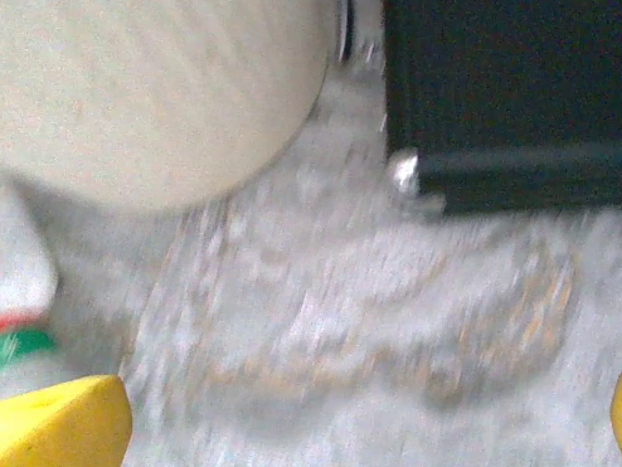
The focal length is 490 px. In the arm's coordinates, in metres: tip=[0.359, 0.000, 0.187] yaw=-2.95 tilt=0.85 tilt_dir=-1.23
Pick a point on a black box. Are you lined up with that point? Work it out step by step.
Black box: pixel (567, 34)
Where the gripper would land, going straight down: (428, 407)
Gap right in the picture ≈ 0.082 m
Gap up in the picture ≈ 0.164 m
Picture right, in the arm's axes = (cos(yaw), sin(yaw)) = (cos(-2.95), sin(-2.95)) = (-0.982, -0.190)
Picture up, in the arm's axes = (-sin(yaw), cos(yaw)) = (0.190, -0.982)
Move = gap right · picture right + gap up · picture up = 0.082 · (-0.982, -0.190) + 0.164 · (0.190, -0.982) = (-0.049, -0.177) m
Goal = tip + move = (0.359, 0.000) + (-0.049, -0.177) = (0.310, -0.177) m
Distance to move = √((-0.049)² + (-0.177)²) = 0.184 m
Lined up (within 0.02 m)? 0.184 ≥ 0.02, so no
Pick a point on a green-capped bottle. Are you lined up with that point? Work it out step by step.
Green-capped bottle: pixel (0, 343)
Where the gripper would land, going straight down: (428, 407)
Gap right in the picture ≈ -0.211 m
Gap up in the picture ≈ 0.033 m
Picture right, in the arm's axes = (cos(yaw), sin(yaw)) = (cos(-2.95), sin(-2.95)) = (-0.982, -0.190)
Picture up, in the arm's axes = (-sin(yaw), cos(yaw)) = (0.190, -0.982)
Move = gap right · picture right + gap up · picture up = -0.211 · (-0.982, -0.190) + 0.033 · (0.190, -0.982) = (0.213, 0.008) m
Goal = tip + move = (0.359, 0.000) + (0.213, 0.008) = (0.572, 0.008) m
Distance to move = √(0.213² + 0.008²) = 0.213 m
Lined up (within 0.02 m)? 0.213 ≥ 0.02, so no
